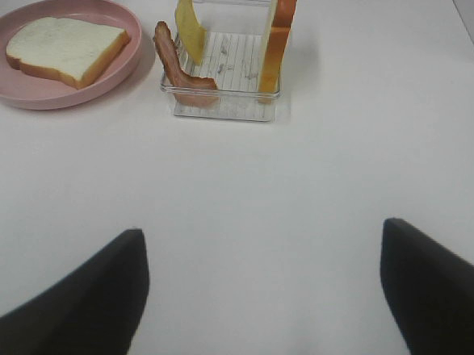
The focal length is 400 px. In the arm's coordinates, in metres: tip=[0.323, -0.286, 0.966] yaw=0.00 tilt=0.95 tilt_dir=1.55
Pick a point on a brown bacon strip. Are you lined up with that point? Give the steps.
Brown bacon strip: pixel (164, 43)
Going straight down, the gripper lands at: (242, 354)
Gap right in the image ≈ -0.090 m
Gap up in the image ≈ 0.296 m
Image right, in the arm's axes = (cos(yaw), sin(yaw)) = (cos(0.00), sin(0.00)) = (1.000, 0.000)
Image up, in the arm's axes = (-sin(yaw), cos(yaw)) = (0.000, 1.000)
Move = gap right × image right + gap up × image up = -0.090 × (1.000, 0.000) + 0.296 × (0.000, 1.000) = (-0.090, 0.296) m
Target = tip + move = (0.323, -0.286) + (-0.090, 0.296) = (0.233, 0.010) m
Distance to move = √((-0.090)² + 0.296²) = 0.309 m
Lined up (within 0.02 m)? 0.309 ≥ 0.02, so no
